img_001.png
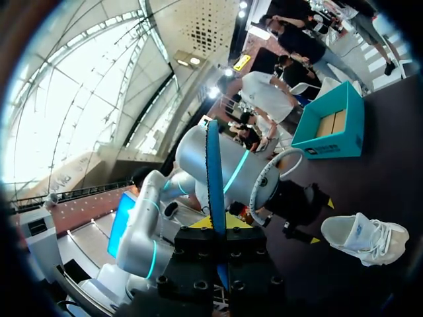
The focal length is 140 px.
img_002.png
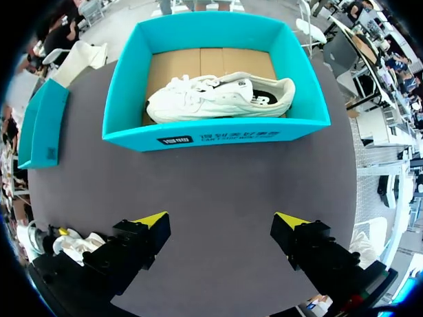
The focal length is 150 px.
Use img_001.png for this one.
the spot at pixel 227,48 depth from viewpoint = 4.72 m
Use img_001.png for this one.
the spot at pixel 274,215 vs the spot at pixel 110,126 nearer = the spot at pixel 274,215
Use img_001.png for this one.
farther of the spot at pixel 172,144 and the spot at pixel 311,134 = the spot at pixel 172,144
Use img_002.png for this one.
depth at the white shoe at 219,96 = 0.21 m
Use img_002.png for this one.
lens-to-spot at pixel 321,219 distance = 0.30 m
